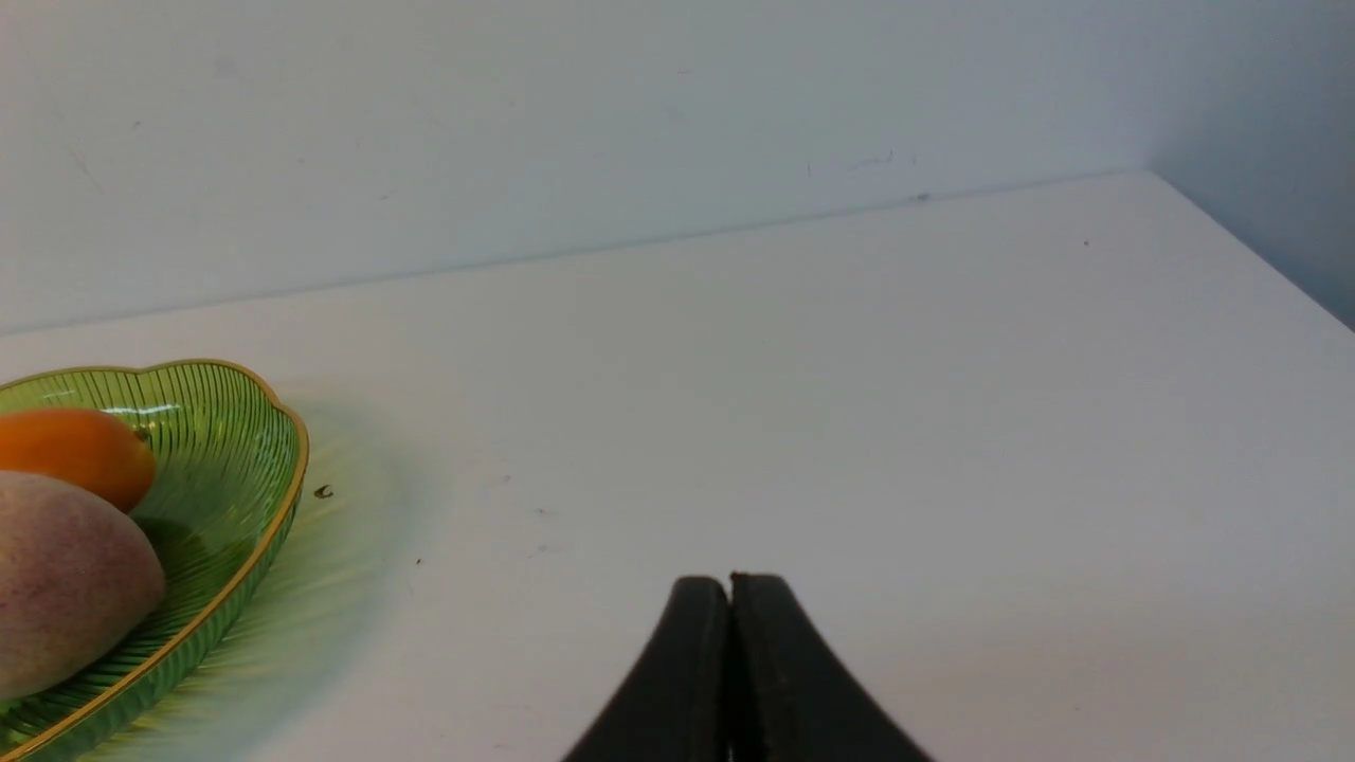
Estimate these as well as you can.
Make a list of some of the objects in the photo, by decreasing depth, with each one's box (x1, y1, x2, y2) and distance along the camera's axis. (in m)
1. green bowl: [0, 360, 308, 761]; 0.412 m
2. brown potato: [0, 471, 165, 701]; 0.311 m

